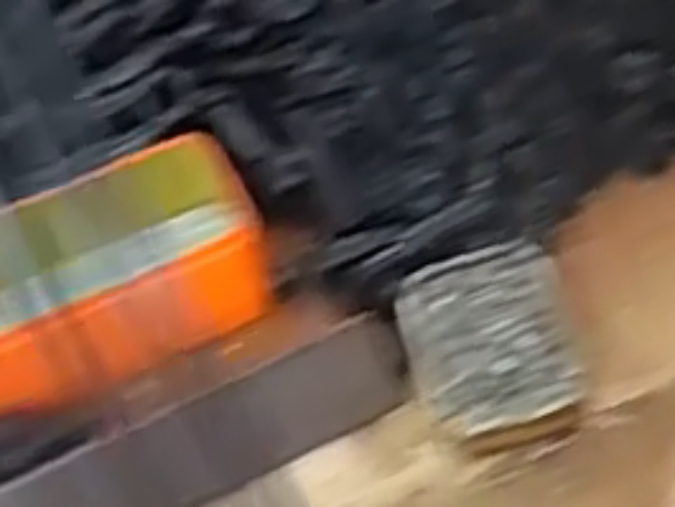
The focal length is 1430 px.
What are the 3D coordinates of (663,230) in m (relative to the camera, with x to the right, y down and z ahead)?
(0.141, -0.010, 0.606)

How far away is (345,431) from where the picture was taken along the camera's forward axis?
56.1 cm

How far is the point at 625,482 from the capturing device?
1.693 feet

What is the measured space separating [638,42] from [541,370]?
17.4cm

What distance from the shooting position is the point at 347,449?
55.6 cm

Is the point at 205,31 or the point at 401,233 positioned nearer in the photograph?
the point at 401,233

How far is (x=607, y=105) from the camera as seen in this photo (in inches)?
24.77

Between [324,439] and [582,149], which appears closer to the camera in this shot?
[324,439]

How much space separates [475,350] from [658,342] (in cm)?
7.3

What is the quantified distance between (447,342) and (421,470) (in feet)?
0.178

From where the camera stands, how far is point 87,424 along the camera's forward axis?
0.598 meters

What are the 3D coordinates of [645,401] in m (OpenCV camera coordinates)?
(0.118, 0.057, 0.536)

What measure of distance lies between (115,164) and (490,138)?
15.9cm

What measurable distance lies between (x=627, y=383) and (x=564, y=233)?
0.088 m

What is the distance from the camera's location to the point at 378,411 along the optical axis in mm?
562

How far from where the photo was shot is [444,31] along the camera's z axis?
653 millimetres

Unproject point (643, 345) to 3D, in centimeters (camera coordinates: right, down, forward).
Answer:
(12.1, 3.7, 55.8)

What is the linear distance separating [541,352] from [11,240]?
22.4cm

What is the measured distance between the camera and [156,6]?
0.687 m

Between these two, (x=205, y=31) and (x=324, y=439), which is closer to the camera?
(x=324, y=439)

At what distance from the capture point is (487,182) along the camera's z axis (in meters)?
0.603
